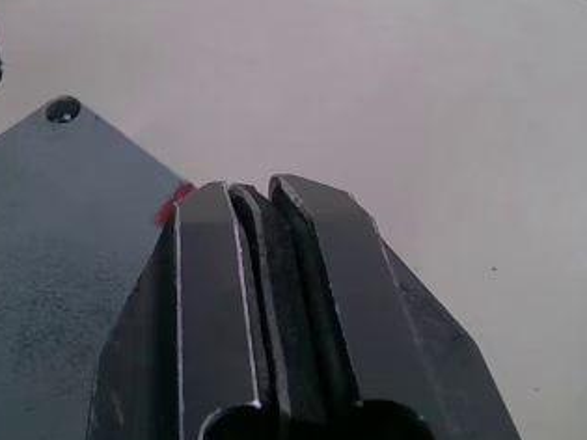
Which one is less deep in the scene, the spot at pixel <161, 271> or the spot at pixel <140, 202>? Answer in a sentence.
The nearer one is the spot at pixel <161, 271>.
Tell me if the spot at pixel <101, 196> is farther away than the spot at pixel <394, 301>.
yes
depth from camera for the spot at pixel <129, 329>
Answer in a sentence.
The spot at pixel <129, 329> sits about 0.066 meters away.
Does the gap between the lens and the spot at pixel <4, 364> exceed 0.08 meters?
yes
distance from camera to the spot at pixel <198, 230>? Tell me briefly.
Maybe 0.074 meters.
Calculate the distance from the spot at pixel <161, 271> to the spot at pixel <140, 202>. Answer in a sentence.
It's about 0.069 meters.
